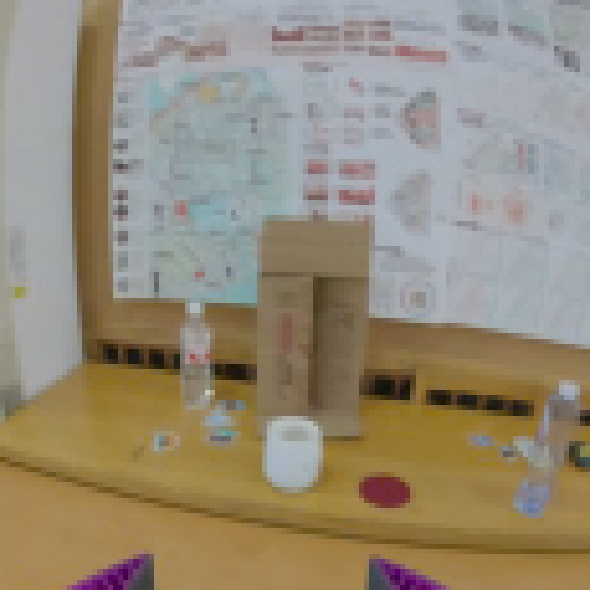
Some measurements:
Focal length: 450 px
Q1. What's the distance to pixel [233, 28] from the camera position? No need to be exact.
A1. 966 mm

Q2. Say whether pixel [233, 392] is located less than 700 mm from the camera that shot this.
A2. no

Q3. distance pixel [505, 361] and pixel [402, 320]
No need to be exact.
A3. 288 mm

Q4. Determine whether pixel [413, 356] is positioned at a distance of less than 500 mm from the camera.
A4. no

